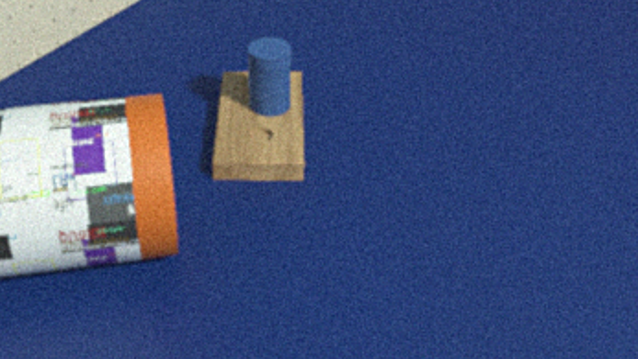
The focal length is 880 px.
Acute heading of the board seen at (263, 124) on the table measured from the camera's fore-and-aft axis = 3 degrees
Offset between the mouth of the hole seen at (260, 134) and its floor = 0.3 cm
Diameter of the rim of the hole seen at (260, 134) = 1.3 cm
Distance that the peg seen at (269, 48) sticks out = 3.4 cm
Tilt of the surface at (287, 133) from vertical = 90 degrees
